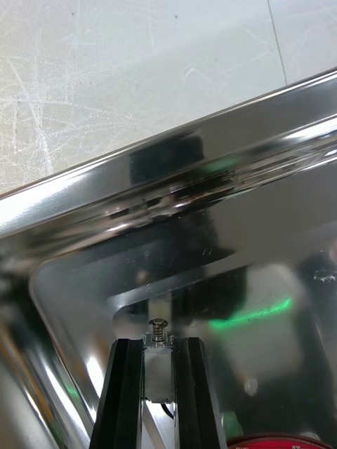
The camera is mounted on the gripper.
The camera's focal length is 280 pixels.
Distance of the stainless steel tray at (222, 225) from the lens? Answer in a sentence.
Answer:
Looking through the camera, the stainless steel tray at (222, 225) is about 11.1 cm away.
